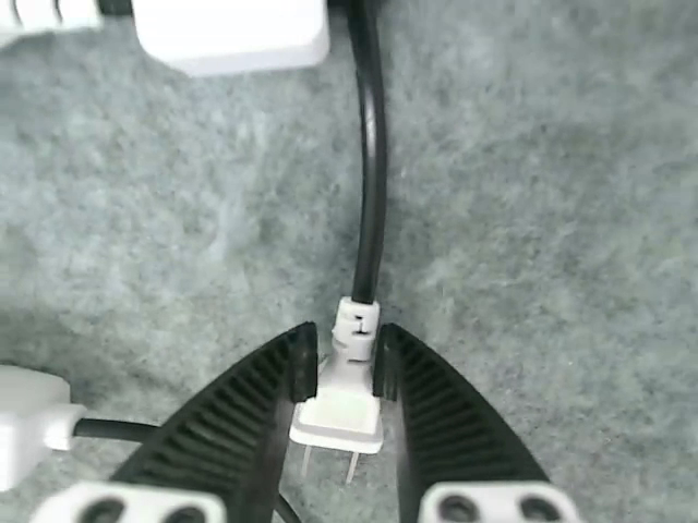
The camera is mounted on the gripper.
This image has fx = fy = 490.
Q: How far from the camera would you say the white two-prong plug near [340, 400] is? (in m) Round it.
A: 0.12 m
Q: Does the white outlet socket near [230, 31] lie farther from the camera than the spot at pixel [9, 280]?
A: no
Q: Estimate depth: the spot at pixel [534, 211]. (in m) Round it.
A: 0.11 m
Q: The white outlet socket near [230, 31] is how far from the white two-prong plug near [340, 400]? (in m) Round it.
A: 0.08 m
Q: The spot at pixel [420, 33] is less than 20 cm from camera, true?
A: yes
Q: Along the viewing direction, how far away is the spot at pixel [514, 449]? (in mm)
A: 86 mm
